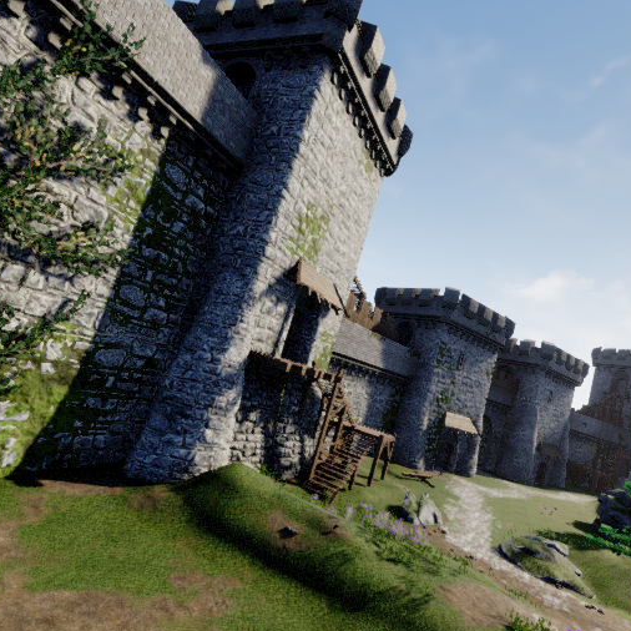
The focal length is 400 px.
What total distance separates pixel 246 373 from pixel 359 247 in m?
12.1

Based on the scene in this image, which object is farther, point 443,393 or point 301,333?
point 443,393

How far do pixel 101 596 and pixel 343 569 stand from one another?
660 centimetres

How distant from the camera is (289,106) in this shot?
1850 cm

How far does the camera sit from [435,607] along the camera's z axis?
11307mm

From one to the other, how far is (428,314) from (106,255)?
30610mm

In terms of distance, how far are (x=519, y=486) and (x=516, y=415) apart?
927cm

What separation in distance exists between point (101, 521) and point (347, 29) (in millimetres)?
21869

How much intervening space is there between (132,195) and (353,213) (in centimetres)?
1267

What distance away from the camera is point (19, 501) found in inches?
489

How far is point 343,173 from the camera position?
21834mm

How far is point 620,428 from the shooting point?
194 ft

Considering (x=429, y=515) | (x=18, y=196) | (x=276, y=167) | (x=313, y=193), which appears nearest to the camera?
(x=18, y=196)

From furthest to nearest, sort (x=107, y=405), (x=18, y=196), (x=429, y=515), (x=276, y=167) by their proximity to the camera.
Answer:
1. (x=429, y=515)
2. (x=276, y=167)
3. (x=107, y=405)
4. (x=18, y=196)

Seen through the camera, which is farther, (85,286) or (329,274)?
(329,274)

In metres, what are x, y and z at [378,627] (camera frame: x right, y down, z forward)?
(1.73, 8.42, 10.59)

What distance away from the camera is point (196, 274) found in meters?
18.4

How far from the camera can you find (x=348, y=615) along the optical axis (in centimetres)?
1096

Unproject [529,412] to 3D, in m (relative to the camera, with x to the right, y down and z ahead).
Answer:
(26.62, 11.98, 47.48)

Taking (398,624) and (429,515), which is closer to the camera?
(398,624)

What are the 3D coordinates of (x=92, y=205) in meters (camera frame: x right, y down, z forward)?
(-7.32, -3.66, 13.90)

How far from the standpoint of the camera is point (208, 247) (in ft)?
60.9

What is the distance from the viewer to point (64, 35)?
12225 mm
